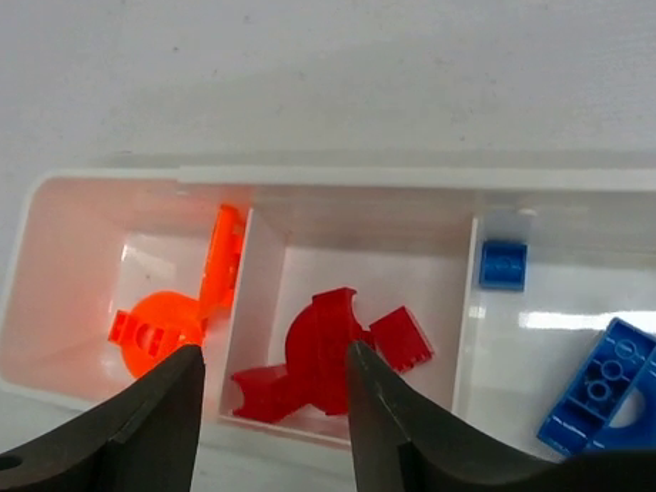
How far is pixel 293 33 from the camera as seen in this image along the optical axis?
0.29m

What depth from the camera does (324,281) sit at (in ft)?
0.81

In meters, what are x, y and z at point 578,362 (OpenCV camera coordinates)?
(0.091, 0.043, 0.208)

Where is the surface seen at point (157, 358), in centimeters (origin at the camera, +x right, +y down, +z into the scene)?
(-7.7, 5.1, 24.8)

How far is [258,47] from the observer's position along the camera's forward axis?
0.30m

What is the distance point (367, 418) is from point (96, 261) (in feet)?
0.69

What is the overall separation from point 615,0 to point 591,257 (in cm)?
11.1

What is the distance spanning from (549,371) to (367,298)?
76mm

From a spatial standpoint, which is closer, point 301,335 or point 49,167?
point 301,335

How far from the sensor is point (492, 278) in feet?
0.71

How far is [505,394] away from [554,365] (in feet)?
0.07

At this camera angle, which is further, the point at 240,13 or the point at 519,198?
the point at 240,13

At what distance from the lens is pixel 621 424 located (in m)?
0.19

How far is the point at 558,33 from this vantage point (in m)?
0.25

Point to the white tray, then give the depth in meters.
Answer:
(348, 177), 0.192 meters

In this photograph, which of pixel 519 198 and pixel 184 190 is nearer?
pixel 519 198

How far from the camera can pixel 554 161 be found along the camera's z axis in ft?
0.77

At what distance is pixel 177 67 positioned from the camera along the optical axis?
31.4cm
